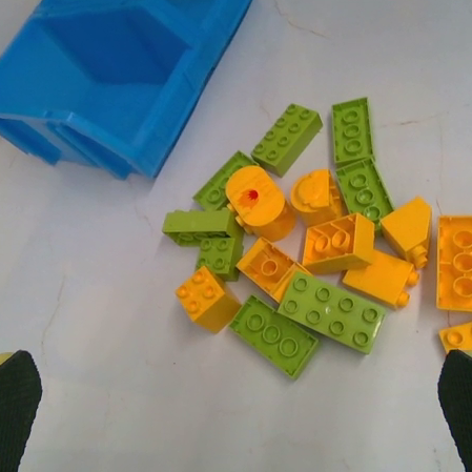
After a horizontal flip of the picture, which one should I tell a viewer is the rightmost, the orange lego at pixel x=210, y=304 or the chunky green block at pixel x=287, y=345?
Answer: the orange lego
Taking error as where the robot ended minus where it should be, in image x increasing rightward: if it should be at the chunky green block at pixel x=287, y=345 but ended at the orange lego at pixel x=210, y=304, is the error negative or positive?
Answer: negative
